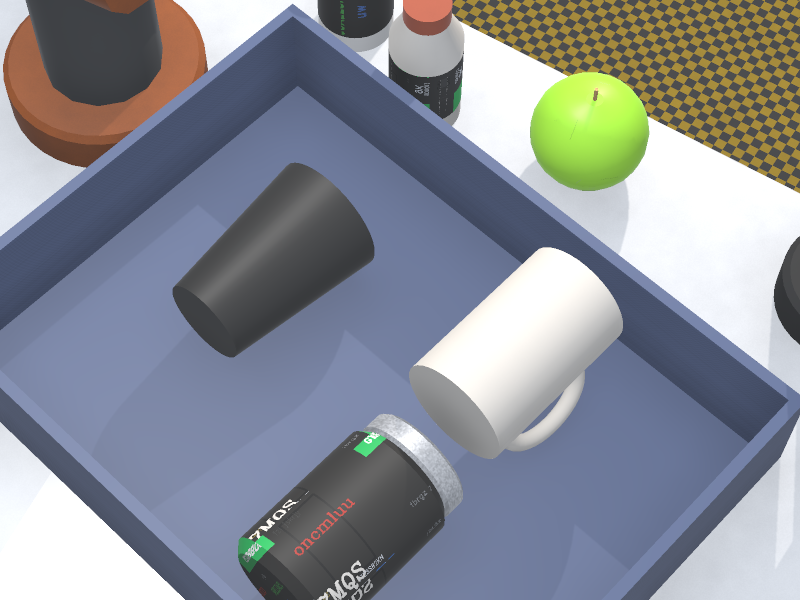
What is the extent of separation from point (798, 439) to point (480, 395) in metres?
0.217

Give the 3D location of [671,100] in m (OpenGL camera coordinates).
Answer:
(0.303, 0.223, -1.965)

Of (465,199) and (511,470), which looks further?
(465,199)

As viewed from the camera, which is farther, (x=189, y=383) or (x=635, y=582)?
(x=189, y=383)

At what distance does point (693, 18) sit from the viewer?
6.637ft

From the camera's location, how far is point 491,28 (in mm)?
2014

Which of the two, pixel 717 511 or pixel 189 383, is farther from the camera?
pixel 189 383

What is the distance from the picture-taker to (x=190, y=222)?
1.105 meters

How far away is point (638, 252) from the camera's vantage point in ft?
3.609

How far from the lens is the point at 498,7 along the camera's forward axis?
2029mm

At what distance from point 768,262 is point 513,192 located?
0.178 metres

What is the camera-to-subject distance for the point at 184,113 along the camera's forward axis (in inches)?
42.12

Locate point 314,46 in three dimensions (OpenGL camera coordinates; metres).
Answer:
(-0.053, 0.159, -1.101)

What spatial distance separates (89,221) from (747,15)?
116.0 cm

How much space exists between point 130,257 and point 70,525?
17.8 centimetres

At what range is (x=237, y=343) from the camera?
1.013 m

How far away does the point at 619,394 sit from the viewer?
3.434 ft
